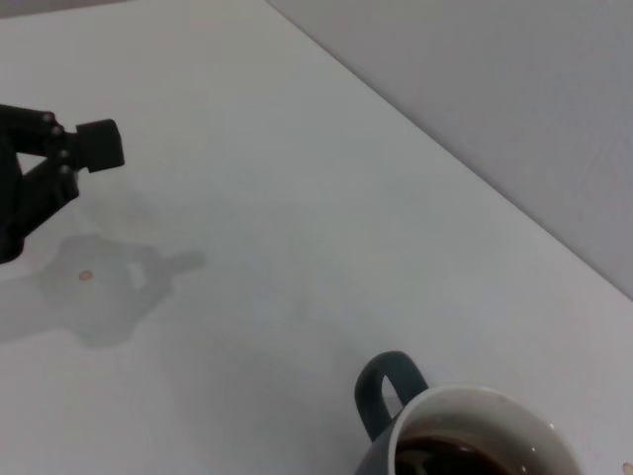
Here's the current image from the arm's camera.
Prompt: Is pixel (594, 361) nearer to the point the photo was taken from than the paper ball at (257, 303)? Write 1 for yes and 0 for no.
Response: paper ball not visible

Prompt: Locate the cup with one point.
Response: (465, 435)

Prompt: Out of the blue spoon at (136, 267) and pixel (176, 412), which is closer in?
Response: can't see any blue spoon

